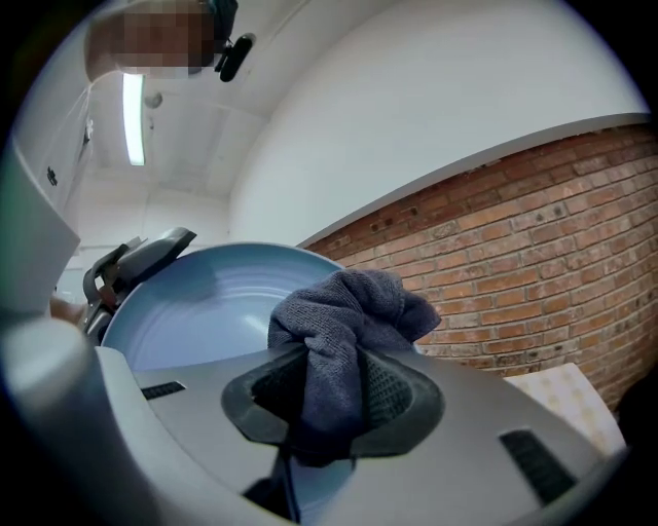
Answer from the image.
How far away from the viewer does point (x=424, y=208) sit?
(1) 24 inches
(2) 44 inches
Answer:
1
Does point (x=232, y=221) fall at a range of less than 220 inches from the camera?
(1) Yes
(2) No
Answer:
1
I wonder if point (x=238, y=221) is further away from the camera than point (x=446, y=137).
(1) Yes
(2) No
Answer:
1
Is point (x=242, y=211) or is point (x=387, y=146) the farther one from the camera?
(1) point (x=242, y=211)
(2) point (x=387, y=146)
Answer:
1
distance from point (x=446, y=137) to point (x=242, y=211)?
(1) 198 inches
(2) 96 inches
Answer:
2
